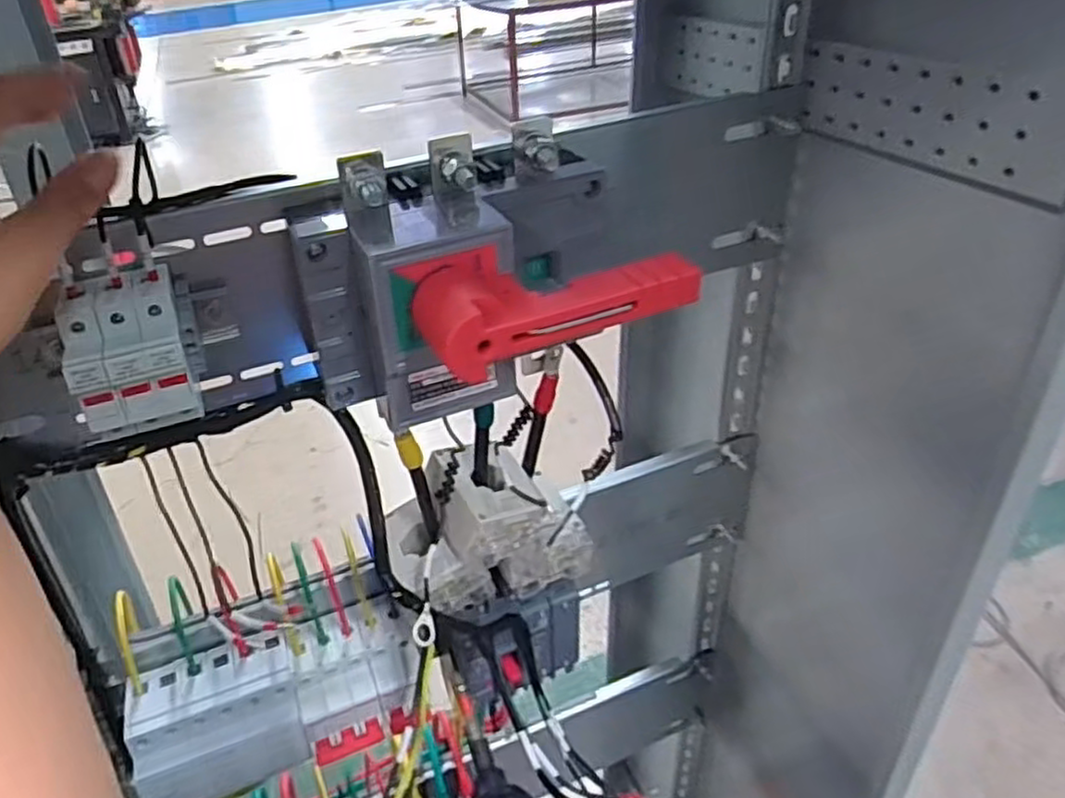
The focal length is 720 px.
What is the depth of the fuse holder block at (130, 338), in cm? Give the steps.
Edge pixels: (102, 274), (143, 428)
Physical size ≈ 8.4 cm
Apparent size = sqrt((143 - 102)^2 + (428 - 274)^2) = 159 px
Distance from the camera = focal length * physical size / apparent size = 720 * 8.4 / 159 = 38.0 cm
